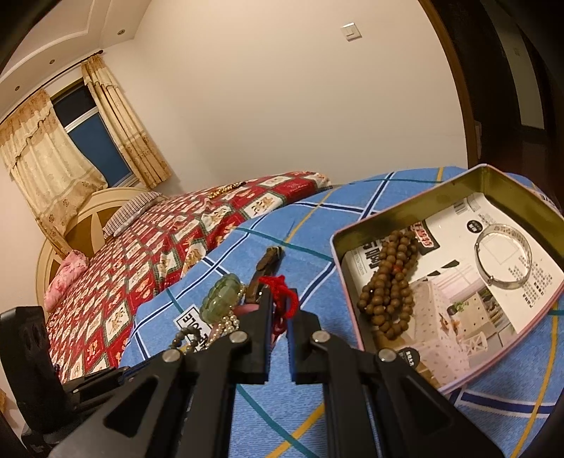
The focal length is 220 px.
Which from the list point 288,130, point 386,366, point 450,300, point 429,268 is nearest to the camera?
point 386,366

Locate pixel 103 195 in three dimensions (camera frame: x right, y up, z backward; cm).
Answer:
(-164.5, 43.3, -155.1)

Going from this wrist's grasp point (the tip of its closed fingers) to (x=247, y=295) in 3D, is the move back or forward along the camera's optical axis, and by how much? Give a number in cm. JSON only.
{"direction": "forward", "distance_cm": 9.8}

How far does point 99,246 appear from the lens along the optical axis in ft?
5.137

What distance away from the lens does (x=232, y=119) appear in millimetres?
1578

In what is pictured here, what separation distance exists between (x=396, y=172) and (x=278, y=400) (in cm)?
32.4

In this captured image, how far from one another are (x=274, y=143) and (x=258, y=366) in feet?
5.478

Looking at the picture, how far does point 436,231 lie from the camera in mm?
165

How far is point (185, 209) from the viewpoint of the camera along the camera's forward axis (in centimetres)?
78.7

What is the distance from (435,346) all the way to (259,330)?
124 mm

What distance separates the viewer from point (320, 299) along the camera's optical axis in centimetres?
19.2

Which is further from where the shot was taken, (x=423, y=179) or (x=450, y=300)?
(x=423, y=179)

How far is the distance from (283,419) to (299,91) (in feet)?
4.781

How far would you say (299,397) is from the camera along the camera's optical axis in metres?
0.127

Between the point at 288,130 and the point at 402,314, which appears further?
the point at 288,130

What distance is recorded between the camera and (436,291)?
0.438ft

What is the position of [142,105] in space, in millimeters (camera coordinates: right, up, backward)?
(-1419, 1444, -1647)

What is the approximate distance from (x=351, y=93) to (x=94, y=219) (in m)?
2.298

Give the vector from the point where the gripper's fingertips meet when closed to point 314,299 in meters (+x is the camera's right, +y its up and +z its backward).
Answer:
(0.036, -0.018, -0.066)

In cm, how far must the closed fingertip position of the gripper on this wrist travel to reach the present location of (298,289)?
8.8

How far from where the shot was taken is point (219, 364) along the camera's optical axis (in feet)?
0.210

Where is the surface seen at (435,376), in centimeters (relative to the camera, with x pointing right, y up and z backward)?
(10.4, -8.8, -9.0)

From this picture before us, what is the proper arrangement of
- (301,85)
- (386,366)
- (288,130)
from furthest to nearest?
(288,130), (301,85), (386,366)

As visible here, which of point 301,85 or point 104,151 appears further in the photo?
point 104,151

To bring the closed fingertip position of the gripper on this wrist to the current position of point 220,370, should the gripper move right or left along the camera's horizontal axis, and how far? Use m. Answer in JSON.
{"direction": "left", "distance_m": 0.019}

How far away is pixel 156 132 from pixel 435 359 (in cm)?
254.4

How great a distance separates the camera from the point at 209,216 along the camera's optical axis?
490 mm
